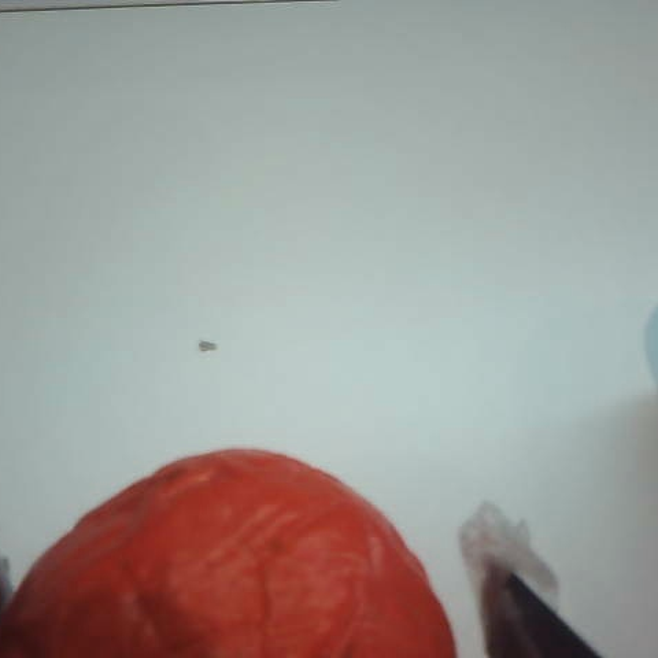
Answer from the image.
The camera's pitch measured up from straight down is 39°.
